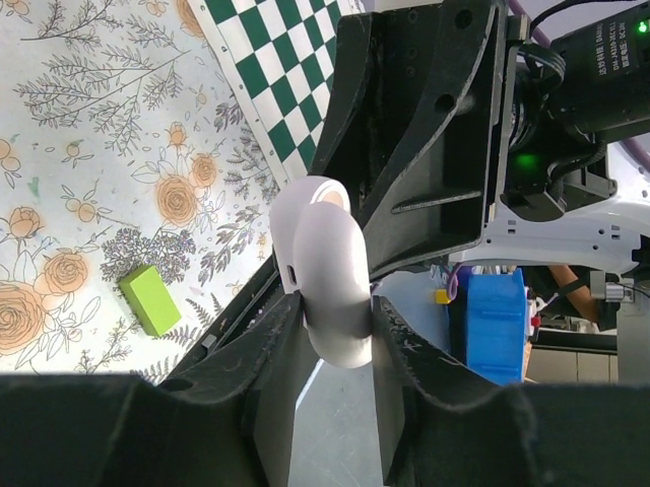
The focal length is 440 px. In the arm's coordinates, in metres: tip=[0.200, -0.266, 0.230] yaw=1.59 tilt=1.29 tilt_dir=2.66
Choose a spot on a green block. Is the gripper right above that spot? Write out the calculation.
Green block: pixel (143, 288)
Where the gripper would land: (20, 301)
Offset right in the picture ~ 0.074 m
Offset up in the picture ~ 0.011 m
Picture right, in the arm's axes = (cos(yaw), sin(yaw)) = (cos(1.59), sin(1.59)) = (-0.019, 1.000)
Picture up, in the arm's axes = (-sin(yaw), cos(yaw)) = (-1.000, -0.019)
Move = offset right * picture right + offset up * picture up = 0.074 * (-0.019, 1.000) + 0.011 * (-1.000, -0.019) = (-0.012, 0.074) m
Goal = tip + move = (0.200, -0.266) + (-0.012, 0.074) = (0.188, -0.192) m
Length of the move = sqrt((-0.012)**2 + 0.074**2) = 0.075 m
Lined up (within 0.02 m)? 0.075 >= 0.02, so no
